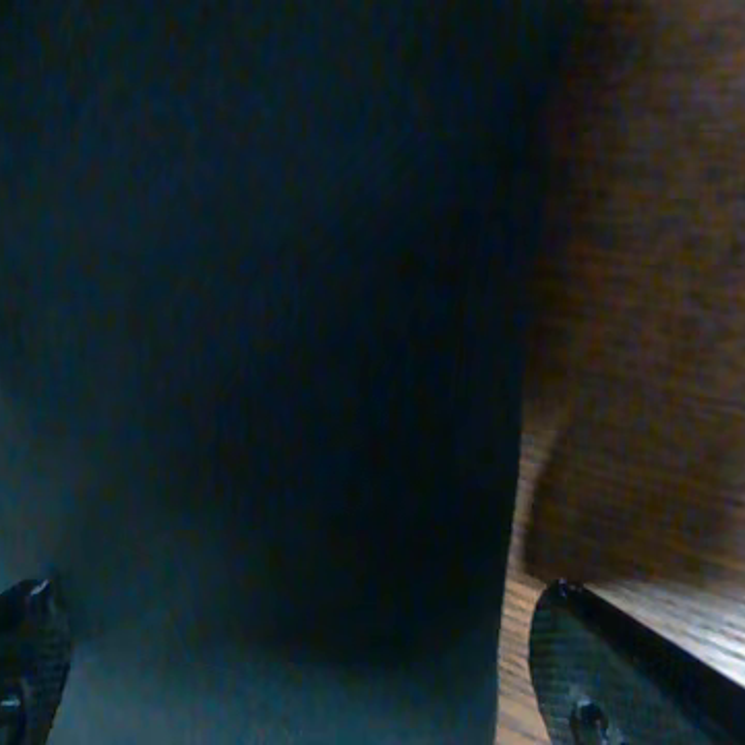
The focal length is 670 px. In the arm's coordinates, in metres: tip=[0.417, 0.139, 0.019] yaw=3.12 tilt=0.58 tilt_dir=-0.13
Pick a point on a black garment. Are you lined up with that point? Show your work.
Black garment: at (83, 249)
Spot straight below the gripper: (359, 549)
Offset right in the image ≈ -0.049 m
Offset up in the image ≈ 0.045 m
Image right, in the arm's axes = (cos(yaw), sin(yaw)) = (cos(3.12), sin(3.12)) = (-1.000, 0.022)
Image up, in the arm's axes = (-sin(yaw), cos(yaw)) = (-0.022, -1.000)
Move = offset right · image right + offset up · image up = -0.049 · (-1.000, 0.022) + 0.045 · (-0.022, -1.000) = (0.048, -0.046) m
New position = tip + move = (0.417, 0.139) + (0.048, -0.046) = (0.465, 0.093) m
Distance to move = √(0.048² + (-0.046)²) = 0.066 m
Lined up (within 0.02 m)? 0.066 ≥ 0.02, so no
